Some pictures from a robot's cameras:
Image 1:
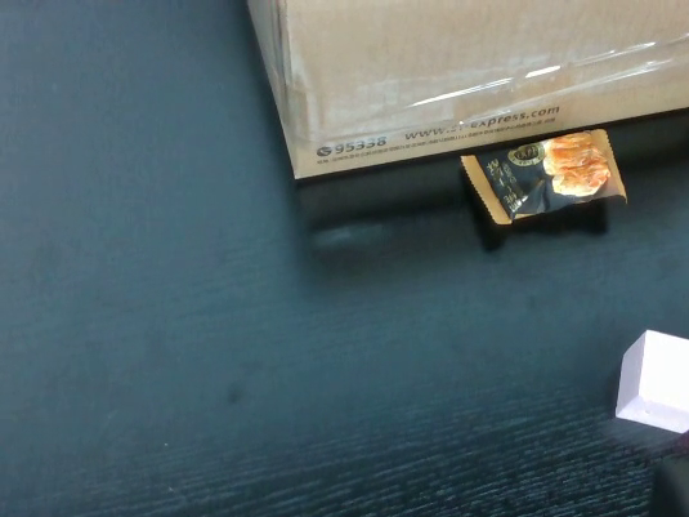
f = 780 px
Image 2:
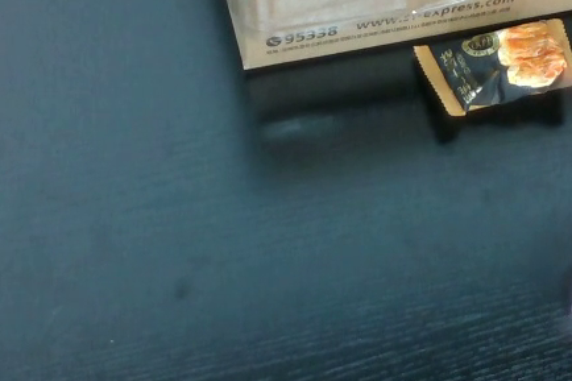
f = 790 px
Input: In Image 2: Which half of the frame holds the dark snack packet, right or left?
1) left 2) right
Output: 2
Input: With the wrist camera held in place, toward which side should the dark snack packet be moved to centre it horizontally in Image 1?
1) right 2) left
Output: 2
